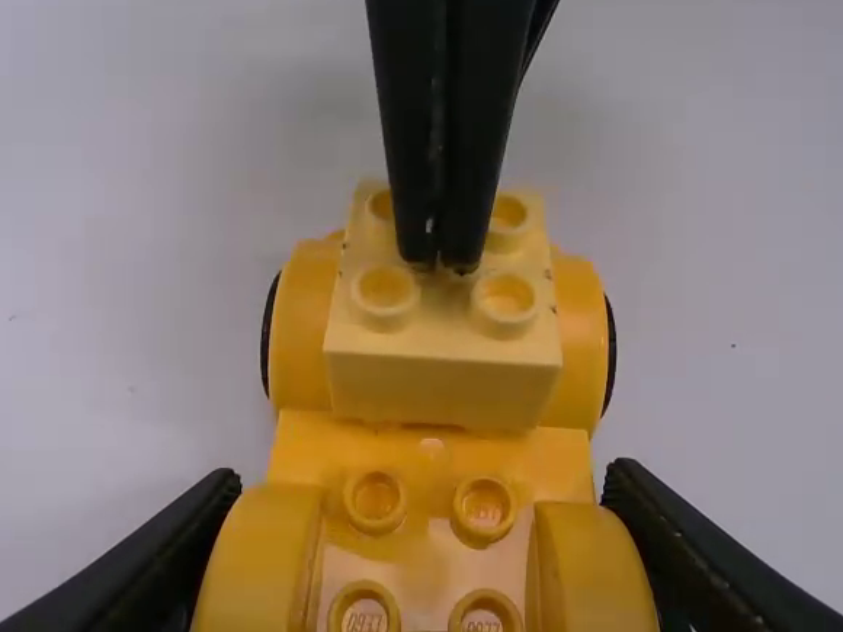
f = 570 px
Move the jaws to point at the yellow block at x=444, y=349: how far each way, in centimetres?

right by 0, up by 3

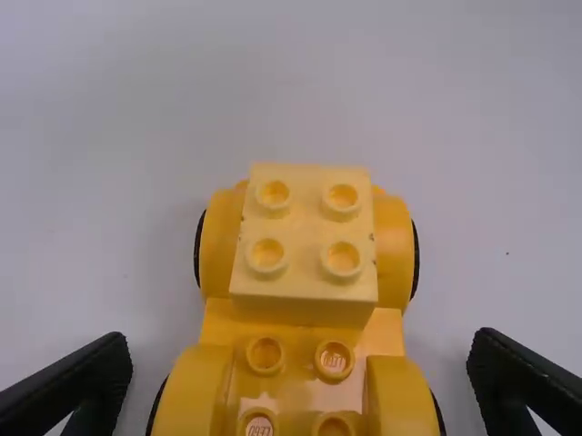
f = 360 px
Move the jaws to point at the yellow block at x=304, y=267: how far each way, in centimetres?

right by 0, up by 3

